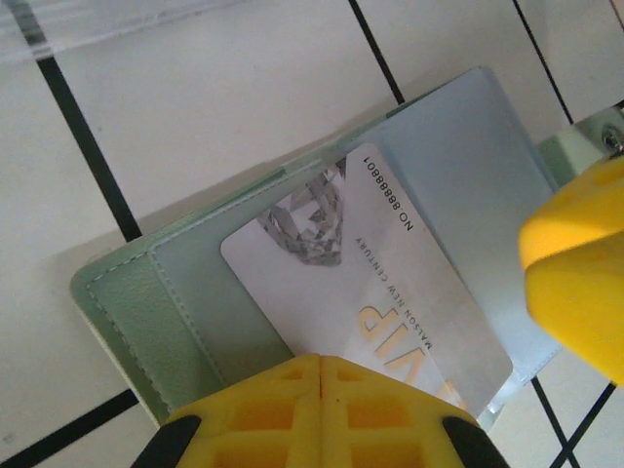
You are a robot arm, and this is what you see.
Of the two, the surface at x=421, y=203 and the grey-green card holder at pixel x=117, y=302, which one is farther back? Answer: The surface at x=421, y=203.
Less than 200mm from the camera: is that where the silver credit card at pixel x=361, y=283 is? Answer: Yes.
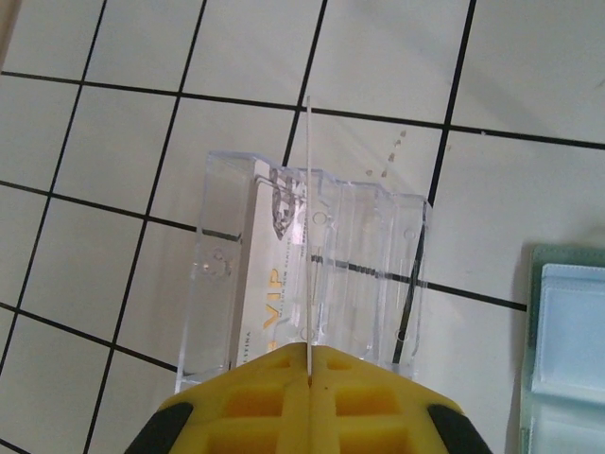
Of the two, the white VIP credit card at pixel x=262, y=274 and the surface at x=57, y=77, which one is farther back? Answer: The surface at x=57, y=77.
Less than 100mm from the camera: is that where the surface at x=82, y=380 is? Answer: No.
